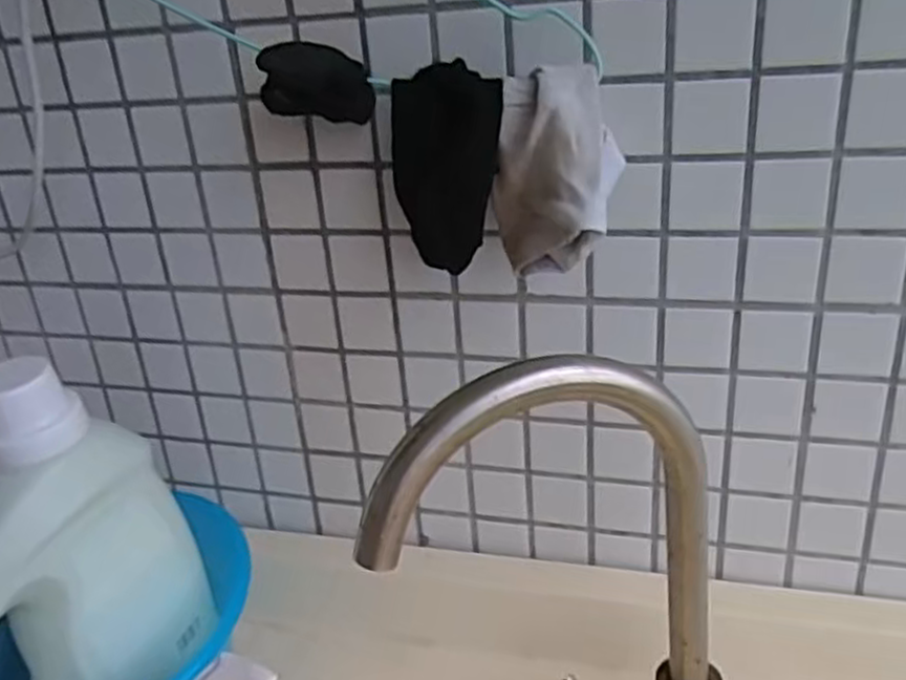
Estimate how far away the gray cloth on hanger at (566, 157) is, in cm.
47.5
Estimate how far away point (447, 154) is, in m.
0.479
